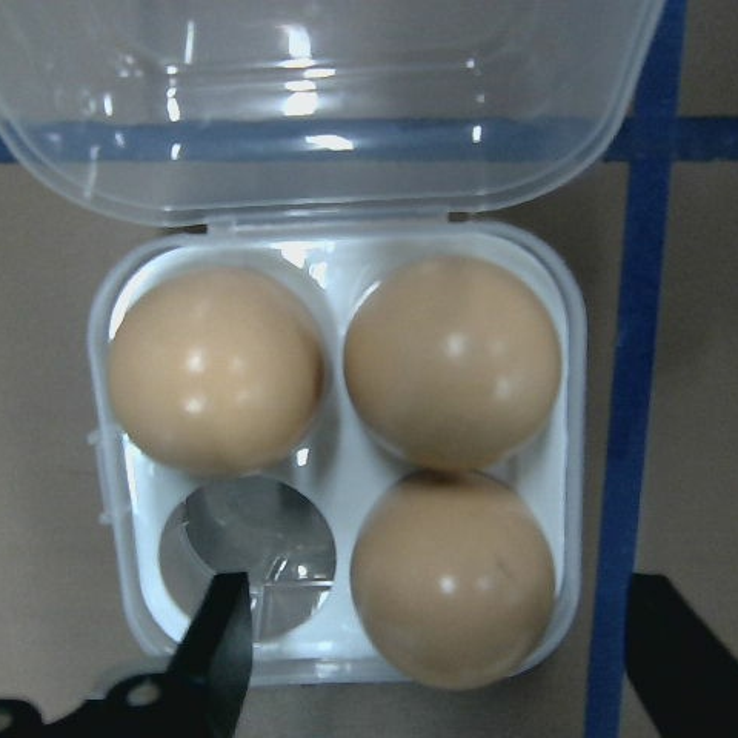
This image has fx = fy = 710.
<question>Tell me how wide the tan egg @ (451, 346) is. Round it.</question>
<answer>4 centimeters</answer>
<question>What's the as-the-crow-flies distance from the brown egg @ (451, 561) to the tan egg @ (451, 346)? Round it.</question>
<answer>4 centimeters</answer>
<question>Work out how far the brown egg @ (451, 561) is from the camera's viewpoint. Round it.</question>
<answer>14 centimeters</answer>
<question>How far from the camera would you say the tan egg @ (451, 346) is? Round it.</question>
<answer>12 centimeters</answer>
